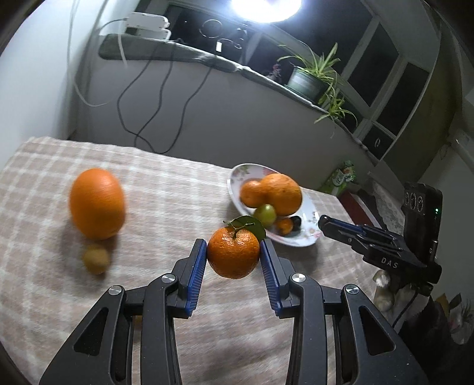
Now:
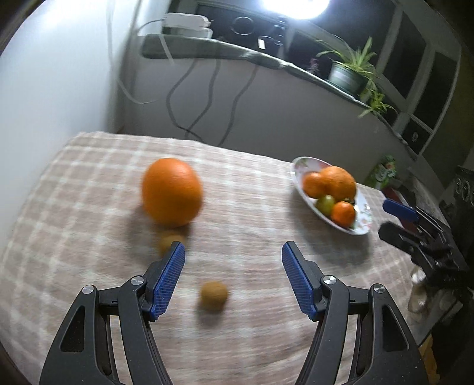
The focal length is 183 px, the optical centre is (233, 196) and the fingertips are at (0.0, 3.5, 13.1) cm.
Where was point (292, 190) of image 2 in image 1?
[229, 199]
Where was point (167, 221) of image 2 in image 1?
[91, 235]
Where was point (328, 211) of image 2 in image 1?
[268, 221]
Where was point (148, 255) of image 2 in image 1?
[77, 267]
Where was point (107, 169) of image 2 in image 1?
[48, 177]
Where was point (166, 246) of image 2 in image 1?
[90, 259]
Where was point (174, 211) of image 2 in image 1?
[95, 225]
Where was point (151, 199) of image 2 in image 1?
[76, 211]
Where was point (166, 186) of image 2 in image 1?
[88, 199]
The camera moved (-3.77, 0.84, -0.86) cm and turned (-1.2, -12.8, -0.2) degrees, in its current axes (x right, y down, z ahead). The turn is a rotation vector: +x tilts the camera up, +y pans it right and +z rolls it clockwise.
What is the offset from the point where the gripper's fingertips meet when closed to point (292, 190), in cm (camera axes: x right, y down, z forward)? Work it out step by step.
In image 1: (229, 199)
Lens distortion: too large to triangulate
Depth by eye ≈ 29.3 cm
Right of the camera ≈ 9.9 cm
Down from the camera ≈ -1.0 cm
From the fingertips = (right, down, depth) − fingertips = (9.9, -1.0, 29.3) − (0.0, 3.5, 13.1) = (9.9, -4.5, 16.2) cm
Would closing now pinch that exact spot? no
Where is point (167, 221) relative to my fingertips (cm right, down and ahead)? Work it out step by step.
In image 1: (91, 235)
Lens distortion: too large to triangulate
Depth by eye ≈ 16.5 cm
Right of the camera ≈ -6.3 cm
Down from the camera ≈ 2.4 cm
From the fingertips = (right, down, depth) − fingertips = (-6.3, 2.4, 16.5) − (0.0, 3.5, 13.1) = (-6.3, -1.1, 3.4) cm
Would closing now pinch that exact spot? no
